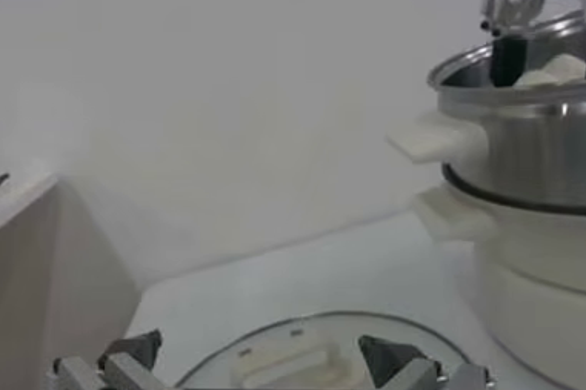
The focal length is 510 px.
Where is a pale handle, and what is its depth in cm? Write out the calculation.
Pixel: (452, 221)
Opposite edges: (439, 240), (464, 201)
Size in the image = √((464 - 439)² + (240 - 201)²) = 46 px
Actual size ≈ 3.4 cm
Distance from the camera = focal length · actual size / size in the image = 510 · 3.4 / 46 = 37.7 cm
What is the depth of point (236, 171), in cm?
69.7
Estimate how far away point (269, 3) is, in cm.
61.9
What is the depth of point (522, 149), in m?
0.291
